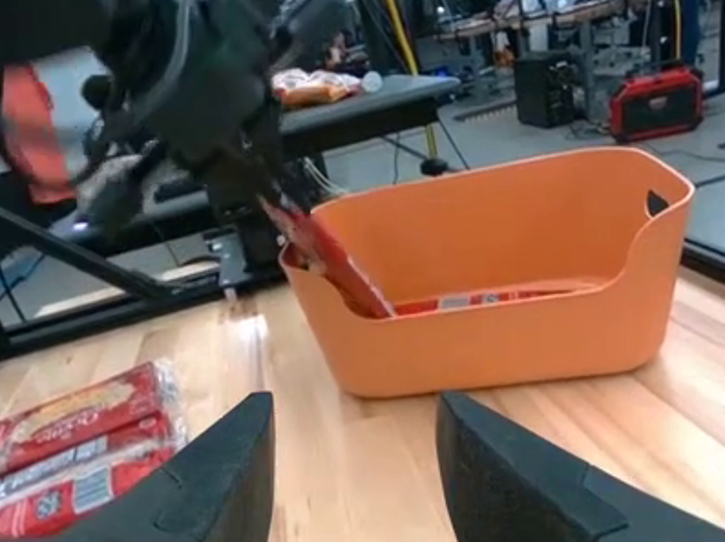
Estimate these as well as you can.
From the end effector fingertips to the red packet at (346, 271) it is 30.7 cm.
